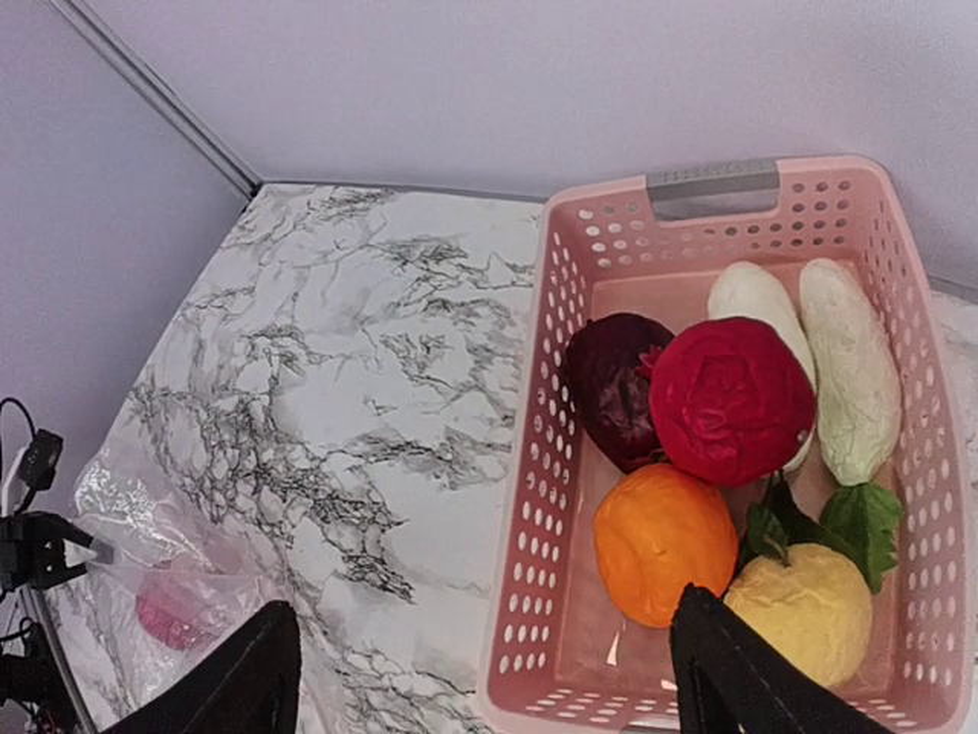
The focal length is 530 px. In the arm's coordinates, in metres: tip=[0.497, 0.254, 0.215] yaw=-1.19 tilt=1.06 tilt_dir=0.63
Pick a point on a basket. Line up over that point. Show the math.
Basket: pixel (569, 665)
Going straight down, the gripper lands at: (634, 635)
Offset right in the picture ≈ -0.038 m
Offset up in the picture ≈ -0.014 m
Picture right, in the arm's axes = (cos(yaw), sin(yaw)) = (cos(-1.19), sin(-1.19)) = (0.372, -0.928)
Picture up, in the arm's axes = (-sin(yaw), cos(yaw)) = (0.928, 0.372)
Move = offset right * picture right + offset up * picture up = -0.038 * (0.372, -0.928) + (-0.014) * (0.928, 0.372) = (-0.027, 0.030) m
Goal = tip + move = (0.497, 0.254) + (-0.027, 0.030) = (0.470, 0.284) m
Length of the move = sqrt((-0.027)^2 + 0.030^2) = 0.040 m
Lined up to begin with (within 0.02 m)? 0.040 >= 0.02, so no
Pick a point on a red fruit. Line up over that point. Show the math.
Red fruit: pixel (731, 398)
Going straight down, the gripper lands at: (634, 635)
Offset right in the picture ≈ 0.064 m
Offset up in the picture ≈ 0.079 m
Picture right, in the arm's axes = (cos(yaw), sin(yaw)) = (cos(-1.19), sin(-1.19)) = (0.372, -0.928)
Picture up, in the arm's axes = (-sin(yaw), cos(yaw)) = (0.928, 0.372)
Move = offset right * picture right + offset up * picture up = 0.064 * (0.372, -0.928) + 0.079 * (0.928, 0.372) = (0.097, -0.030) m
Goal = tip + move = (0.497, 0.254) + (0.097, -0.030) = (0.594, 0.224) m
Length of the move = sqrt(0.097^2 + (-0.030)^2) = 0.102 m
Lined up to begin with (within 0.02 m)? 0.102 >= 0.02, so no
